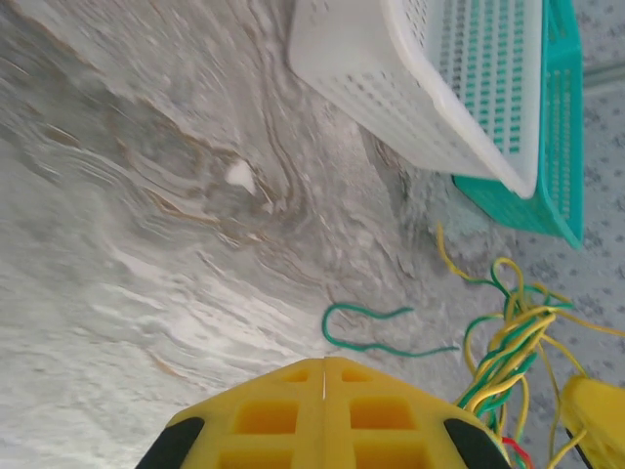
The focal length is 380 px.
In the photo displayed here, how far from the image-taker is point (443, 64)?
40.4 cm

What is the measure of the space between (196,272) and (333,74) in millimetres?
143

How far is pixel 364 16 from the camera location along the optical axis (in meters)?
0.181

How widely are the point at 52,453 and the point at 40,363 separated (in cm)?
3.7

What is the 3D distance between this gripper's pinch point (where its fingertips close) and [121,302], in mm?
124

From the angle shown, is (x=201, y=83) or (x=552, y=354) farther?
(x=552, y=354)

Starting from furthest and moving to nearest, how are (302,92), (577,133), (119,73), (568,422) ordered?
1. (577,133)
2. (302,92)
3. (568,422)
4. (119,73)

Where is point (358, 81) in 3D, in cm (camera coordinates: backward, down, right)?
(-23.1, -9.3, 2.5)

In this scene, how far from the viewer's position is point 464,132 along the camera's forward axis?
0.218 m

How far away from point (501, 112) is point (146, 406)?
0.374 meters

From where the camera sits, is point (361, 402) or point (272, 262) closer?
point (361, 402)

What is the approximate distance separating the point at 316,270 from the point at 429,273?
18.1 centimetres

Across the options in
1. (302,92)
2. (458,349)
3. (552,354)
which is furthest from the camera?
(552,354)

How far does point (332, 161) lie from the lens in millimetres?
294

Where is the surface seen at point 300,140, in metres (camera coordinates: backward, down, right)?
(-0.268, -0.066, -0.012)

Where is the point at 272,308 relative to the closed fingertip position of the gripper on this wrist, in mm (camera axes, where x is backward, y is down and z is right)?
(-152, 12, -30)

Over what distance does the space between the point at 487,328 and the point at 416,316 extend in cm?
22.0

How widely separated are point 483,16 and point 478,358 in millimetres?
414

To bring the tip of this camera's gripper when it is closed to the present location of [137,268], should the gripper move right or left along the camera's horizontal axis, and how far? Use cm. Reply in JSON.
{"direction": "left", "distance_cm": 8.7}

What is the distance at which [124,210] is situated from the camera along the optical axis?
7.00 inches

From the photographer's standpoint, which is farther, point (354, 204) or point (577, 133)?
point (577, 133)

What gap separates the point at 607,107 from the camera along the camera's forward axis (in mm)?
686

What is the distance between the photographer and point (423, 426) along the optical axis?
61 millimetres

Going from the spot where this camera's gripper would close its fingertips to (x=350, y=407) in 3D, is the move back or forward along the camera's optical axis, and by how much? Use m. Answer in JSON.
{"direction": "back", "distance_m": 0.024}

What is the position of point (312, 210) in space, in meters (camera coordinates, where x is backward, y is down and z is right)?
(-0.276, -0.018, -0.003)

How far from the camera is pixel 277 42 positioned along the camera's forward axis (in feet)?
0.836

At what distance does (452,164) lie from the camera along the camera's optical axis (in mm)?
328
